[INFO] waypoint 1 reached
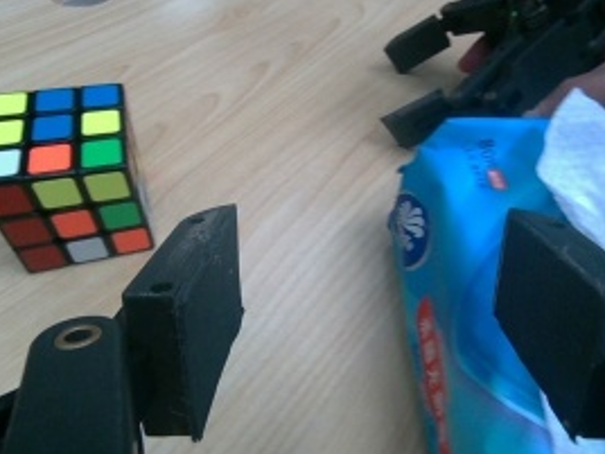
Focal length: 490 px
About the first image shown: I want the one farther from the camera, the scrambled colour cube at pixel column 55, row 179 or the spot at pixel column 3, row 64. spot at pixel column 3, row 64
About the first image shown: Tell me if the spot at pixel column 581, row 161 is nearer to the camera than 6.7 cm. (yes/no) no
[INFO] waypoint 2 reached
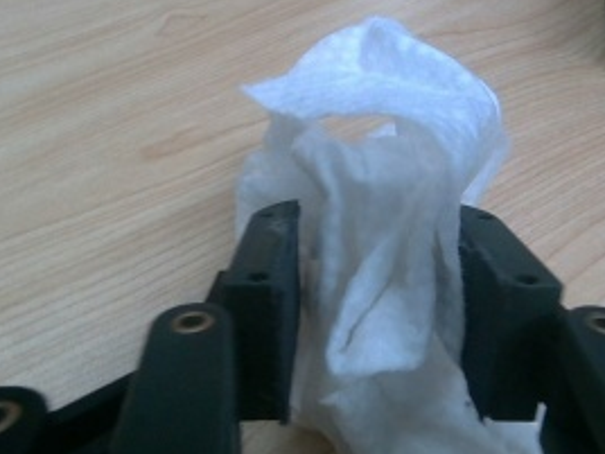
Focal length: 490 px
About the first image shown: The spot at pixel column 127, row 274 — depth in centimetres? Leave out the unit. 23
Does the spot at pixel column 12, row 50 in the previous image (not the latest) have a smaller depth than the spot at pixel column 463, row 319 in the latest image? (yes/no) no
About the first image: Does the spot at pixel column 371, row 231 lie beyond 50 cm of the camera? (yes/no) no
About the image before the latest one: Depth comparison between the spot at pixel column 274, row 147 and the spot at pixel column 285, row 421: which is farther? spot at pixel column 274, row 147
